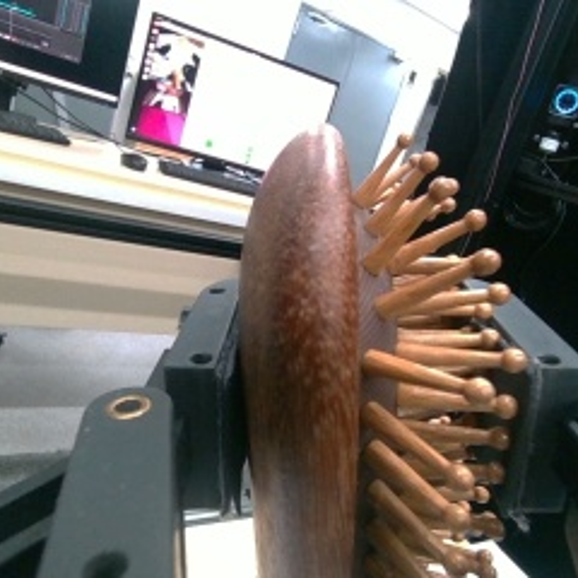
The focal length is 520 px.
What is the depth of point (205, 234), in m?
1.060
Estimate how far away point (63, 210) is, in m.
0.915
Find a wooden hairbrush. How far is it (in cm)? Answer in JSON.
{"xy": [374, 441], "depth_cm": 8.2}
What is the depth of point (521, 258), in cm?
141.4
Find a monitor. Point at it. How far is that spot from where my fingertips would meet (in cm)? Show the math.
Where the fingertips would meet: at (344, 324), depth ≈ 11.4 cm
Monitor: at (225, 102), depth ≈ 159.1 cm
Ahead = object depth − fingertip depth = 159.1 − 11.4 = 147.7 cm
Right of the fingertips ≈ -23.7 cm
Down from the fingertips ≈ -57.8 cm
Distance = √(ahead² + right² + down²) = √(147.7² + (-23.7)² + (-57.8)²) = 160.4 cm
